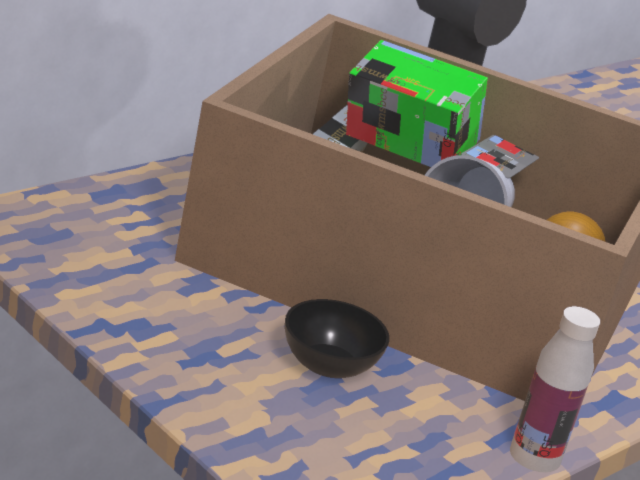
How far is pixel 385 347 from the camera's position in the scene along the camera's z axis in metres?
1.314

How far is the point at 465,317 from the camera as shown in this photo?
1.343 metres

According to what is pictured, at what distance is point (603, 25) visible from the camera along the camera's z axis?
7.924 feet

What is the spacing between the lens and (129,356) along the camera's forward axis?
4.243 ft

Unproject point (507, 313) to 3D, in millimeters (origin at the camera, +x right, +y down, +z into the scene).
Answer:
(164, 64, 1325)

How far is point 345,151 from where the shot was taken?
1.329 metres

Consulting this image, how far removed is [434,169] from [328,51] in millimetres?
253

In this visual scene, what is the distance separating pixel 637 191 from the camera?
5.057ft

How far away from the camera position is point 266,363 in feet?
4.346

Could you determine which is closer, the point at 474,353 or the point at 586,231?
the point at 474,353

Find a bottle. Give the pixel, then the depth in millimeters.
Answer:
(556, 393), 1227 millimeters

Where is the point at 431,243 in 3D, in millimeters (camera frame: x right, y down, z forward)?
(98, 3, 1327)

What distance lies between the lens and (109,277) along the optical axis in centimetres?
139.5

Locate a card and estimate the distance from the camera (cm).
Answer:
(502, 155), 150.2 cm

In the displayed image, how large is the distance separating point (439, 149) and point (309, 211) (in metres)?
0.193

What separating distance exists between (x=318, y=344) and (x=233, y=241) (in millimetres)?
131

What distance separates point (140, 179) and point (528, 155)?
40.0cm

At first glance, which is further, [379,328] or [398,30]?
[398,30]

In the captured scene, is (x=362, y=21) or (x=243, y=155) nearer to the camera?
(x=243, y=155)
